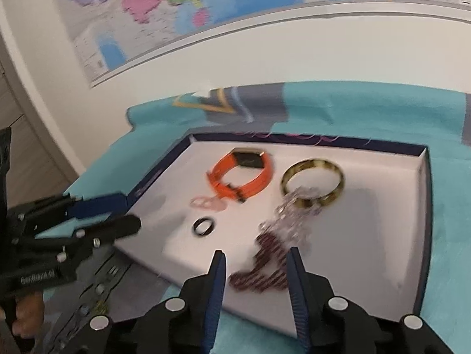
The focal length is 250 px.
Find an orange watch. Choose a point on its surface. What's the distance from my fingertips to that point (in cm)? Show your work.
Where the fingertips would meet: pixel (256, 264), depth ≈ 12.9 cm
Orange watch: pixel (247, 157), depth ≈ 27.7 cm
Ahead = object depth − fingertip depth = 27.7 − 12.9 = 14.8 cm
Right of the fingertips ≈ -0.9 cm
Down from the fingertips ≈ -7.7 cm
Total distance = √(ahead² + right² + down²) = √(14.8² + (-0.9)² + (-7.7)²) = 16.7 cm
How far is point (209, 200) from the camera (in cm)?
26.8
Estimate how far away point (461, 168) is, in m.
0.188
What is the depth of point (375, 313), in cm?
13.9
